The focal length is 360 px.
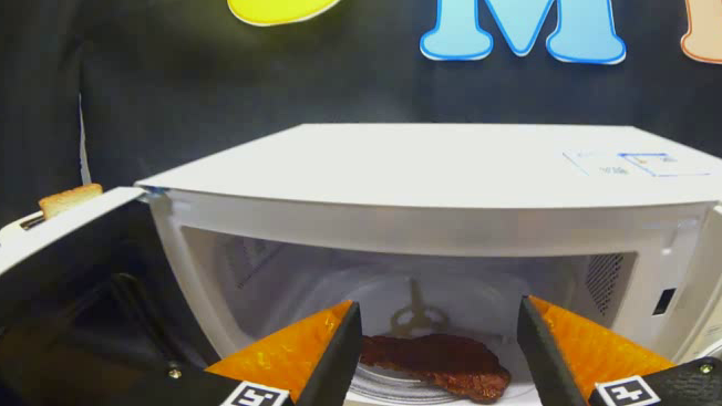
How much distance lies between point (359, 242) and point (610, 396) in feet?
0.383

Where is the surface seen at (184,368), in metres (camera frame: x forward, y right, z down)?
(0.088, -0.056, 0.057)

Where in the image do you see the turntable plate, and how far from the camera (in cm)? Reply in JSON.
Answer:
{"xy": [385, 391], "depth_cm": 25.8}

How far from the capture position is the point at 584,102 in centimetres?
47.6

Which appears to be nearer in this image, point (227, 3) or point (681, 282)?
point (681, 282)

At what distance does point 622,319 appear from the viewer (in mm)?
141

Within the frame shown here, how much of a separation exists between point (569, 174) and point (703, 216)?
75mm

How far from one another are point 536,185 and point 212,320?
23.5 cm

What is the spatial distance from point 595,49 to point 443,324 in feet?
1.701

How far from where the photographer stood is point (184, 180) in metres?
0.198

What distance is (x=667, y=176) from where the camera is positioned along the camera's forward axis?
0.140m

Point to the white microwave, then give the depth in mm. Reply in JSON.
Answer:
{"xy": [473, 193], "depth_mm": 148}

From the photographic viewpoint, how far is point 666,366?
0.230ft

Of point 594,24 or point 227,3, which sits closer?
point 594,24

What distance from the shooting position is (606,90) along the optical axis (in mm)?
456

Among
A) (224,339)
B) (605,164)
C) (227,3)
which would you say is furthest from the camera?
(227,3)

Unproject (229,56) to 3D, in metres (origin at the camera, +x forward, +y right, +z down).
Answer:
(0.606, -0.264, -0.302)

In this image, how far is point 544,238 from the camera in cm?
13.0

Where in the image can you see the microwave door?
(41, 271)

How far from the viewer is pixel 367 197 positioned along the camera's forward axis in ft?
0.499
